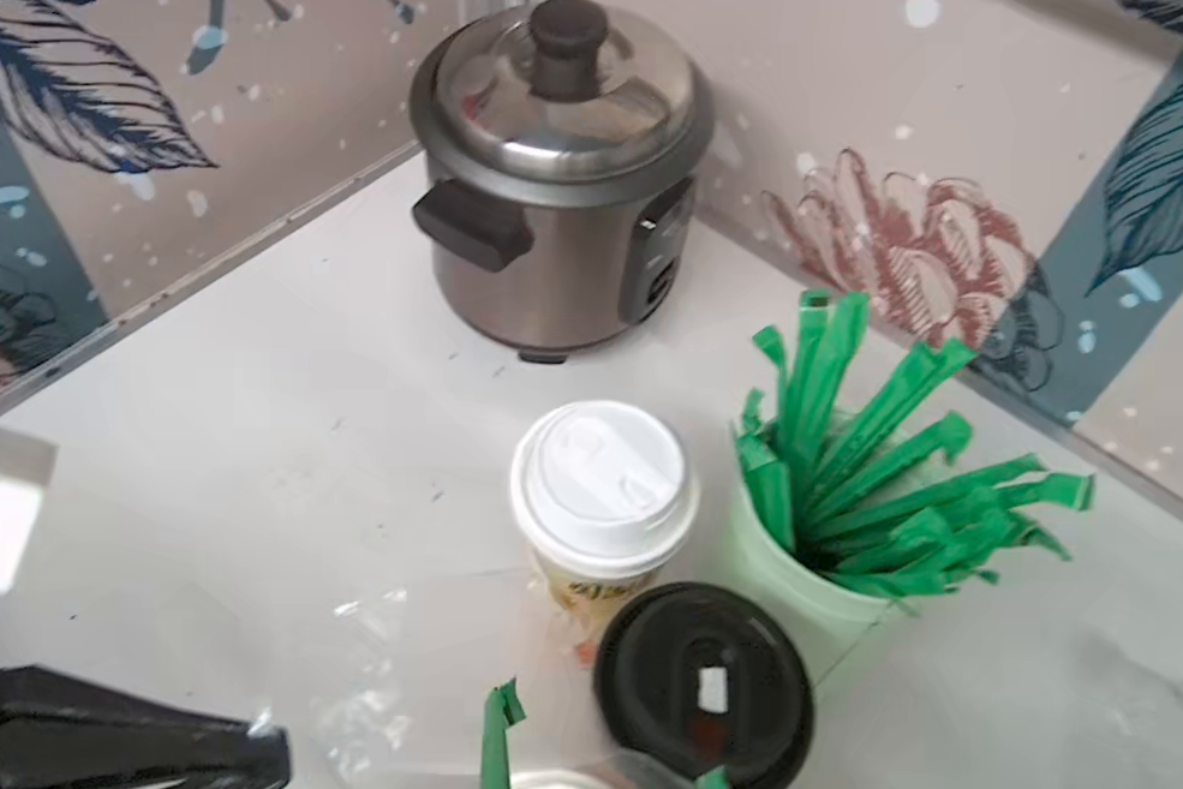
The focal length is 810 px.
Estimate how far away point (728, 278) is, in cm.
70.2
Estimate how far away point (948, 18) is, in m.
0.558
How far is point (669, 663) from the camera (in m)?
0.323
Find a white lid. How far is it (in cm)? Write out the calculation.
Pixel: (602, 478)
Opposite edges: (511, 489), (697, 489)
Apparent span = 697 − 511 = 186 px
Real span ≈ 8.6 cm
Distance = focal length × real span / apparent span = 810 × 8.6 / 186 = 37.5 cm
